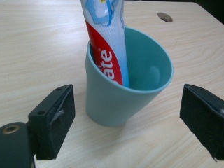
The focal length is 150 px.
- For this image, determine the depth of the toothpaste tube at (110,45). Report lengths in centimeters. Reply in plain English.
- The camera is 12.9 cm from the toothpaste tube at (110,45).
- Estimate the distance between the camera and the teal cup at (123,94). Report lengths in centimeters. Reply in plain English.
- 12.5 cm.
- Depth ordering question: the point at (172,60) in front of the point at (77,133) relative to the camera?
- No
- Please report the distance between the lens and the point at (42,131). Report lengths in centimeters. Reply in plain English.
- It's roughly 6.5 cm from the lens.
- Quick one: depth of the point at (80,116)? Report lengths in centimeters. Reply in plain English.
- Approximately 20.2 cm.
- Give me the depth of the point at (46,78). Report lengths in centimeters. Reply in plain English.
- I'd estimate 22.2 cm.
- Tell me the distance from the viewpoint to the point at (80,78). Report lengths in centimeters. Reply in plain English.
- About 23.8 cm from the camera.
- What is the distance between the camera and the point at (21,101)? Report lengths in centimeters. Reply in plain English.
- The depth is 19.3 cm.
